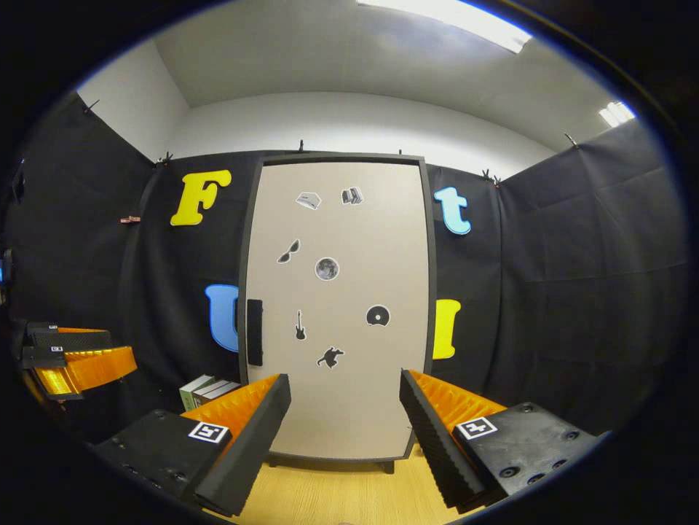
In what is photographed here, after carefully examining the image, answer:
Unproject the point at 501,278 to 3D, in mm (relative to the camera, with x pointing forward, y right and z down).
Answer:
(1052, 809, 89)

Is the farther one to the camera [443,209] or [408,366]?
[443,209]

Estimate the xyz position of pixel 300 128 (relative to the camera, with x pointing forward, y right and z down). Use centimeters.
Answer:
(130.5, -31.8, -102.1)

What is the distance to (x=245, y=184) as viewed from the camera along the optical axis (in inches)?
37.60

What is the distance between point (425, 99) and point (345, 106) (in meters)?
0.783

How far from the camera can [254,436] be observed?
0.226 feet

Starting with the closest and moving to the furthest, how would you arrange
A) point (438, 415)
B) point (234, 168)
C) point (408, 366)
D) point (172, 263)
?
point (438, 415), point (408, 366), point (172, 263), point (234, 168)

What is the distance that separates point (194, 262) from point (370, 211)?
832mm

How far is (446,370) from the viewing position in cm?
96.3

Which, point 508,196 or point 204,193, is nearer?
point 204,193

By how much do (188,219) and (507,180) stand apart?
1723 millimetres

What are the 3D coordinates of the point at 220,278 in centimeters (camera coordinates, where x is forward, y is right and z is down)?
(86.9, -54.0, 7.6)

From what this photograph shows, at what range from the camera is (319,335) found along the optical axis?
42.0 centimetres

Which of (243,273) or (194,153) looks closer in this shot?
(243,273)

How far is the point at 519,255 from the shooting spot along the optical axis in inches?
37.59

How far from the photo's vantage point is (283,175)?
1.602ft

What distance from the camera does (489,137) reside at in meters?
1.486

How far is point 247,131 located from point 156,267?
1139 millimetres

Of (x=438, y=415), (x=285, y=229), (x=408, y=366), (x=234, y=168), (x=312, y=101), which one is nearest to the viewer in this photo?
(x=438, y=415)

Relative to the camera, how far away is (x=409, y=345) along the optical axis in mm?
417

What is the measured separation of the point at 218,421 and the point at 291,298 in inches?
14.49

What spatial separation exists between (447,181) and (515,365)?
1.135m

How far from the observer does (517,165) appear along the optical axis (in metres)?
1.459
